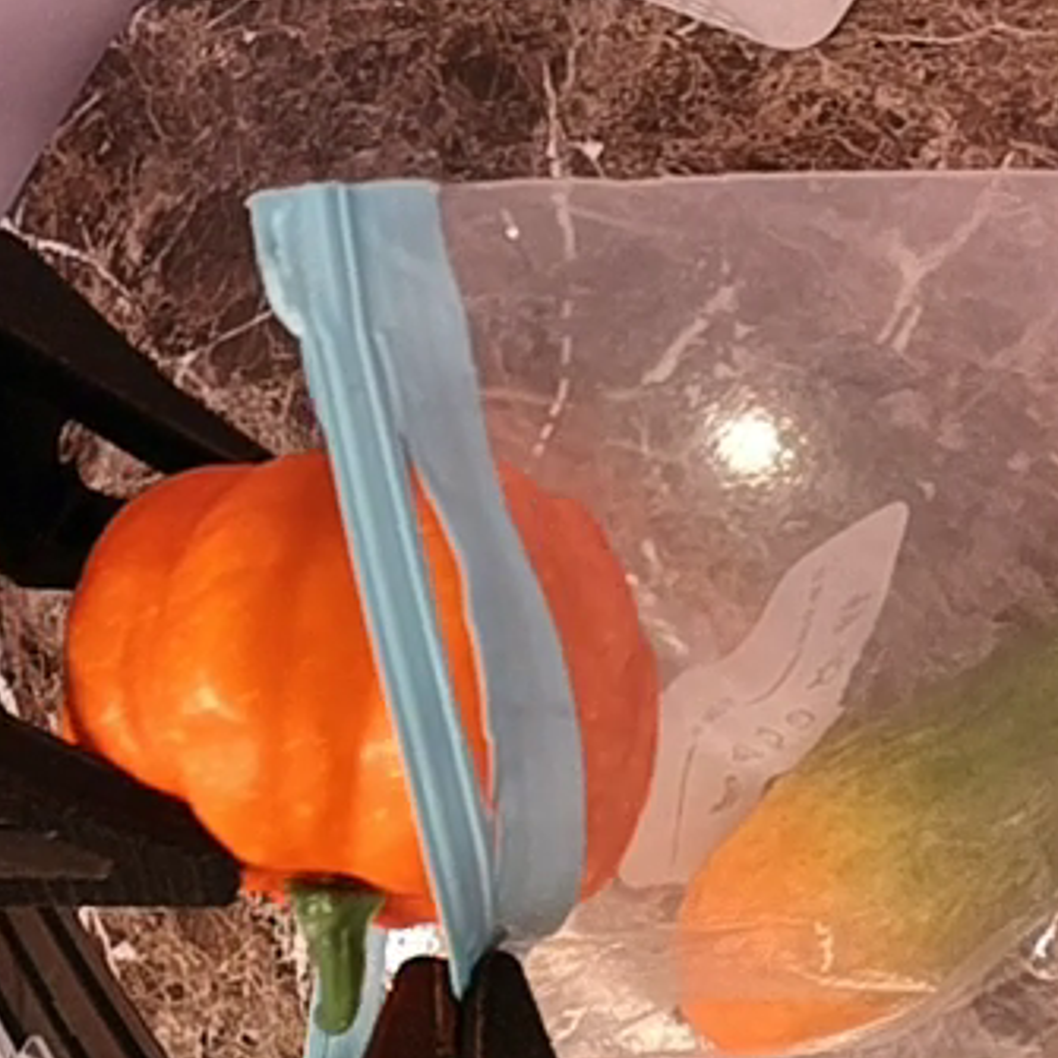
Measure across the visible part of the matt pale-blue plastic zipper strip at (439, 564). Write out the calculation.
Real size ≈ 7.0 cm
Opposite edges: (337, 187), (540, 933)
Apparent size = √((540 - 337)² + (933 - 187)²) = 773 px
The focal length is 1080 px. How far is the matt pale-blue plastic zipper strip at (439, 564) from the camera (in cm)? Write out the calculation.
Distance = focal length × real size / apparent size = 1080 × 7.0 / 773 = 9.8 cm
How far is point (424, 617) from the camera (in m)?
0.09
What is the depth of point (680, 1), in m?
0.32
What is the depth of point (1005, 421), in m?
0.26
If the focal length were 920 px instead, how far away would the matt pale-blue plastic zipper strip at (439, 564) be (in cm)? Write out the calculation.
Distance = focal length × real size / apparent size = 920 × 7.0 / 773 = 8.3 cm
